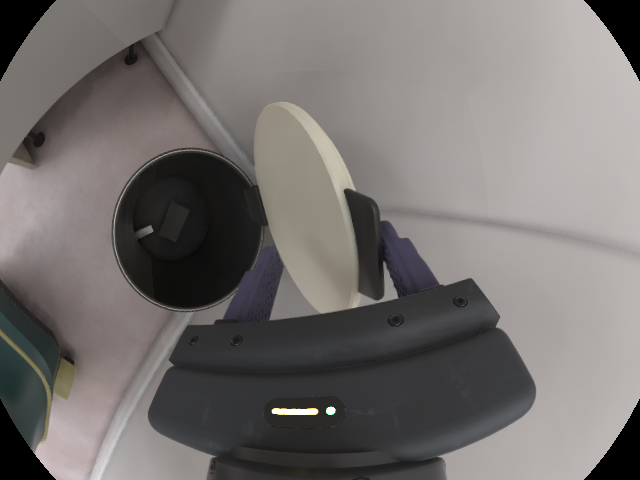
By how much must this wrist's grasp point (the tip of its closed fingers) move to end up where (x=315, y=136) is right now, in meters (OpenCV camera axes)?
(-0.008, -0.071, -0.024)

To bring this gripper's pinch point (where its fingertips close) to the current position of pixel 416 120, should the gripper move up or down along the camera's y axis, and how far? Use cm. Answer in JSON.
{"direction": "up", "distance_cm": 16.4}

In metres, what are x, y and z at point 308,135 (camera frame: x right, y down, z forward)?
(-0.008, -0.069, 0.131)

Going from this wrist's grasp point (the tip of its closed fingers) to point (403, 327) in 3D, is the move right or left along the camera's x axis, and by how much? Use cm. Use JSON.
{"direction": "right", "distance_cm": 1.8}

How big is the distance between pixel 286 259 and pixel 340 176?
0.694 ft

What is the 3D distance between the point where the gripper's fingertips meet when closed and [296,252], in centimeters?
10.7

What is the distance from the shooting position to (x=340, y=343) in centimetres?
5.4

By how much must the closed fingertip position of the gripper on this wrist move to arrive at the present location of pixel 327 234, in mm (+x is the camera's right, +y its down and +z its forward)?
(1, -8, 7)

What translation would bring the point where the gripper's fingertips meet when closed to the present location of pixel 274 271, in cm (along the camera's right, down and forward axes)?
(-3.5, 1.7, -1.3)

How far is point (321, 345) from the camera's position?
54 mm

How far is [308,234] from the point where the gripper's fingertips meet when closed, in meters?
0.047

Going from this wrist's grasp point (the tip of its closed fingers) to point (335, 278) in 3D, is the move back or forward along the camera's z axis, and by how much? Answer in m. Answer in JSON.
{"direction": "forward", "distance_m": 0.023}

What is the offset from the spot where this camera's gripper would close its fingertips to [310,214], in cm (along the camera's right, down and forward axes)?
(-1.3, -2.5, 2.3)

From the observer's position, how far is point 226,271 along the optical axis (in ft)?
1.275

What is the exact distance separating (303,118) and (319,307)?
0.204 meters

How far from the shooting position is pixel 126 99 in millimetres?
328

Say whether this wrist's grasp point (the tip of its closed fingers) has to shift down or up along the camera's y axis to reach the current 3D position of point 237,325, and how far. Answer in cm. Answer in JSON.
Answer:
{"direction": "down", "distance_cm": 2.6}

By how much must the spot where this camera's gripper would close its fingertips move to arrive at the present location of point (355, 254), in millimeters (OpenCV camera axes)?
(18, 5, -15)

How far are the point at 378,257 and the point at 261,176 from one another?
0.224m

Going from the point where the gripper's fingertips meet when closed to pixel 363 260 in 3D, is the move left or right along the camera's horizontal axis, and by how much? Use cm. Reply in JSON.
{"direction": "right", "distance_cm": 2.3}
